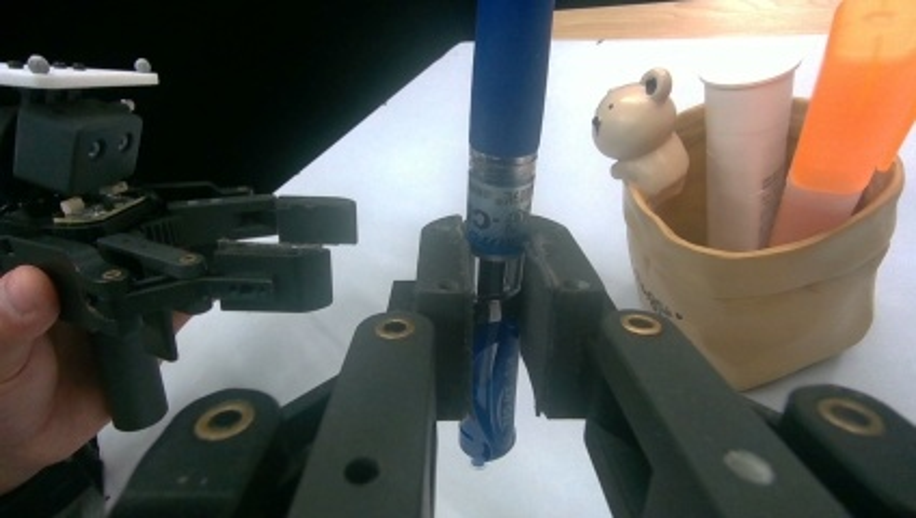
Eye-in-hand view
(1) Tell me how wide the little bear is. Give it in inches. Roughly is fine. Just the number.
Solution: 1
(2) From where the camera stands, is the blue pen at pixel (513, 145) or the orange highlighter closer?
Solution: blue pen
(3) Camera distance of the little bear in inches? Roughly is fine. Just the number.
Solution: 6
